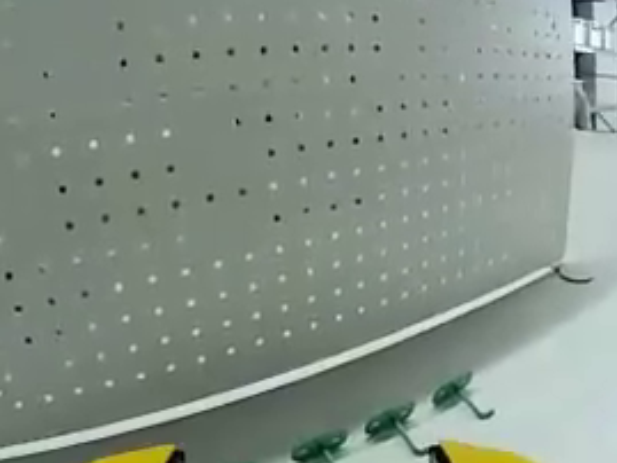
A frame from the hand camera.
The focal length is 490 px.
> How far does the spot at (37,154) lie from the point of view of this shot (cm)? Leave out the unit.
28.0
> Report the depth value at the spot at (407,221). Answer in cm. Leave out the unit.
44.3
> Quick one: depth of the spot at (551,448) (cm)? Leave out the unit.
30.3
> If I'm looking through this camera, how far away is the spot at (423,157) (cm)? Leave out the unit.
43.4
